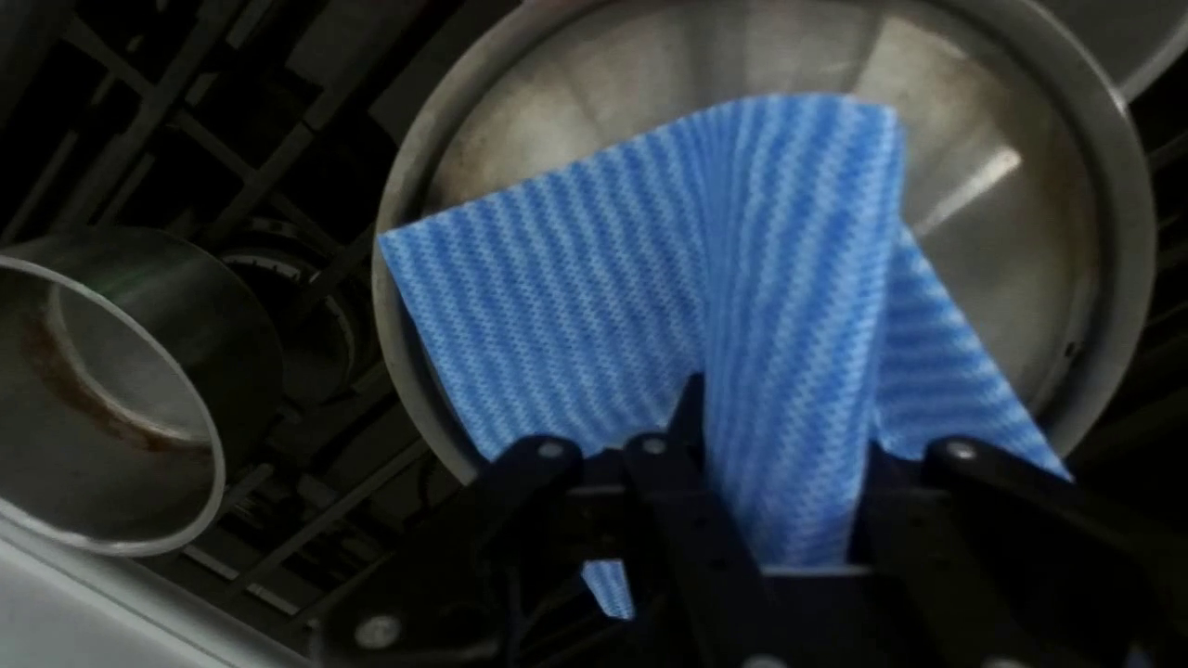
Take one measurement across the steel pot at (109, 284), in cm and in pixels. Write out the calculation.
True size: about 15.4 cm
Opposite edges: (140, 229), (140, 555)
Size in pixels = 555 - 229 = 326 px
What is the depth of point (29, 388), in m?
0.353
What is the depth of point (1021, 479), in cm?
11.5
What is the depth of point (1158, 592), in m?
0.093
